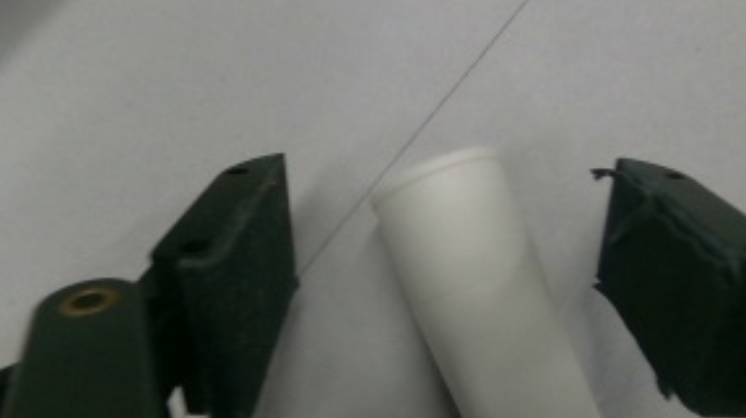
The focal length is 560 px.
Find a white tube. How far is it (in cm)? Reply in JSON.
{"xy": [497, 331], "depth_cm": 8.8}
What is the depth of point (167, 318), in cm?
7.4
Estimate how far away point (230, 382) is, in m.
0.076
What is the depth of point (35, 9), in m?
0.113
